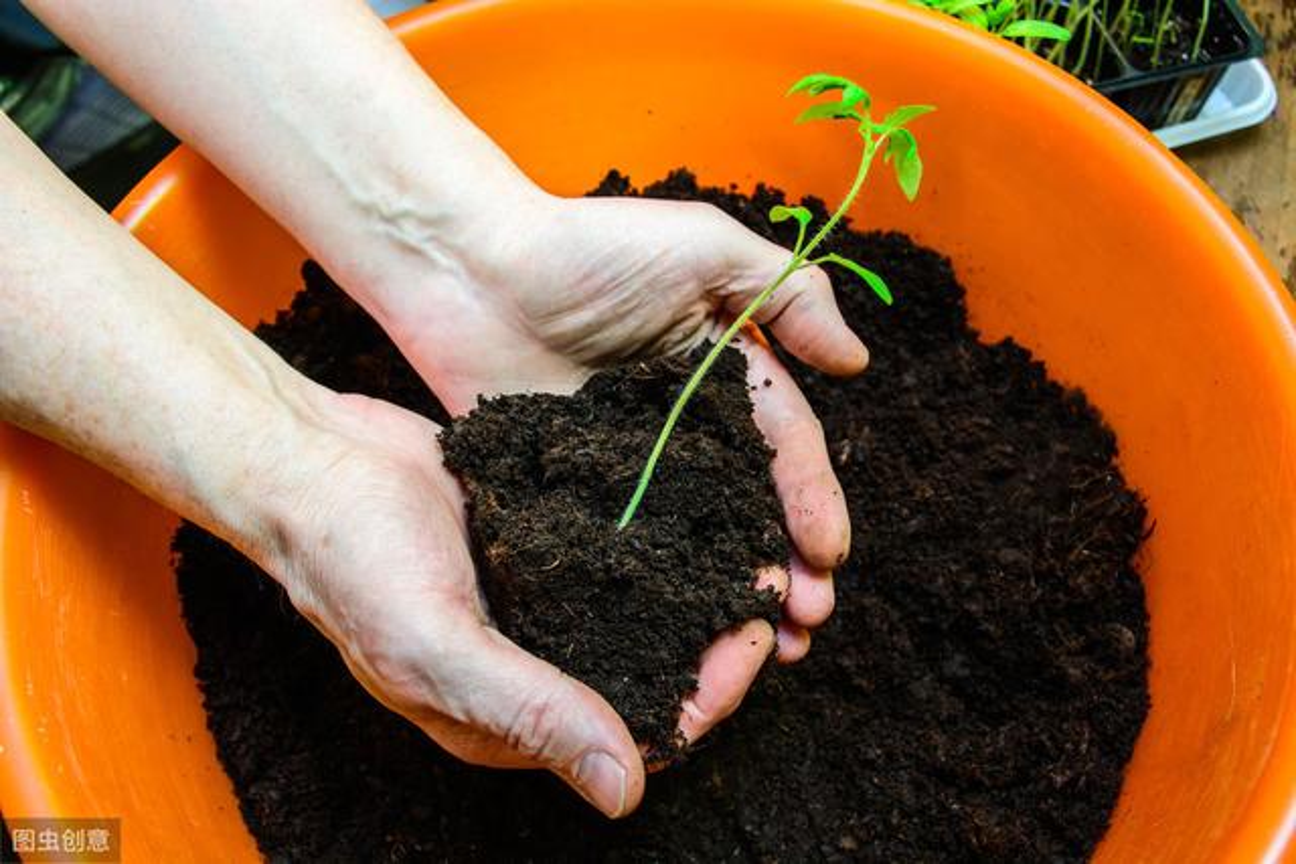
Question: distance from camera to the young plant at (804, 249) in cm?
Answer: Approximately 50.6 cm.

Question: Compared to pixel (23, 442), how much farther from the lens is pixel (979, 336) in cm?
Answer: Approximately 12.2 cm.

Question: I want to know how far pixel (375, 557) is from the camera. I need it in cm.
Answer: Approximately 44.2 cm.

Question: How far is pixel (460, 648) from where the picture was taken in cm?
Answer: Approximately 42.5 cm.

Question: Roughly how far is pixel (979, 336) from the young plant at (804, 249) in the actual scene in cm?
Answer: Approximately 12.9 cm.

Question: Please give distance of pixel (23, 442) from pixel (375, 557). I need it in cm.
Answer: Approximately 12.9 cm.

